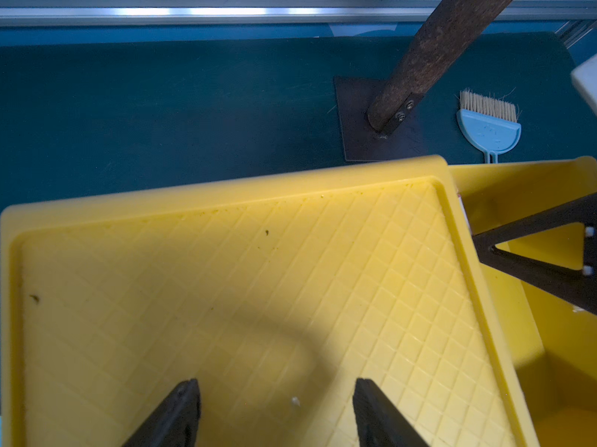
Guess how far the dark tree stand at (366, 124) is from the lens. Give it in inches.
Maybe 15.9 in.

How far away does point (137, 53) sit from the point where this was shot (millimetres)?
342 mm.

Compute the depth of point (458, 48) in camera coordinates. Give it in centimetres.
I'd estimate 29.0 cm.

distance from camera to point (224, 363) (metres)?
I'd say 0.098 m.

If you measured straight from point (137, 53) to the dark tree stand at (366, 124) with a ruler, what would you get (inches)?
13.6 in or so.

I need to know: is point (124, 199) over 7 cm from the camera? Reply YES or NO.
YES

